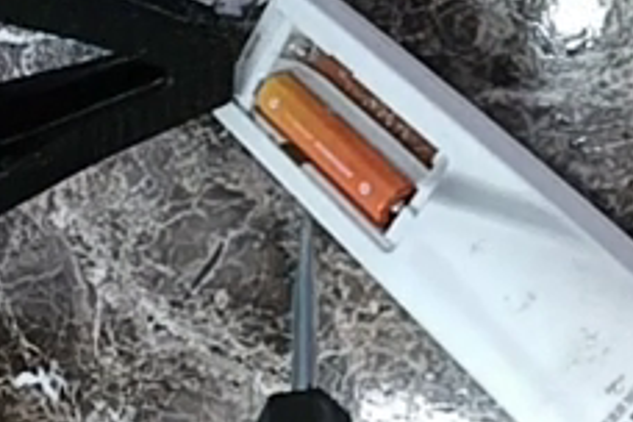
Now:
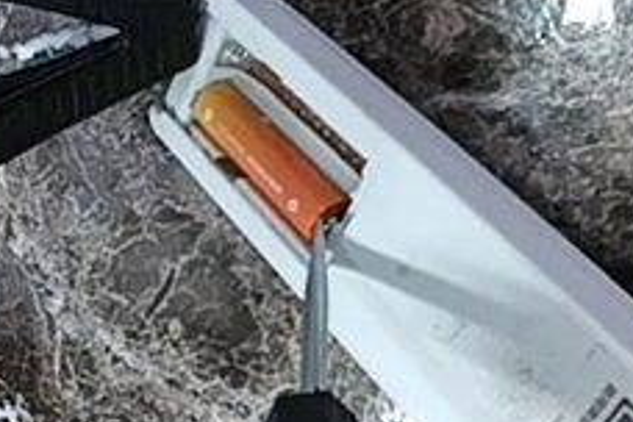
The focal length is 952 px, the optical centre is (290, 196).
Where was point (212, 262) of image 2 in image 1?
[261, 237]
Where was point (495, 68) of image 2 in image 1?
[541, 68]
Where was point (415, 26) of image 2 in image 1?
[468, 27]
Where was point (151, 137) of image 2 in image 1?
[206, 119]
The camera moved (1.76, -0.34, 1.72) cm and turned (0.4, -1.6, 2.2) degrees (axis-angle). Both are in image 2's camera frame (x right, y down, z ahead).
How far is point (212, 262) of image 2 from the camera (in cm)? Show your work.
In image 1: (261, 237)
Lens distortion: small
With the camera's turn undone = (261, 237) rotated by (-0.4, 1.6, -2.2) degrees = (289, 244)
Parallax in x = 289 - 212 = 77 px
Pixels from centre = 289 - 290 = -1 px
Depth = (focal length * move right - pixels from centre * move ahead) / parallax = (952 * 1.76 - (-1) * 1.72) / 77 = (1675.52 - (-1.72)) / 77 = 1677.24 / 77 = 21.8 cm
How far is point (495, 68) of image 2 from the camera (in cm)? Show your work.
In image 1: (541, 68)
Lens distortion: too large to triangulate
Depth: about 16.6 cm
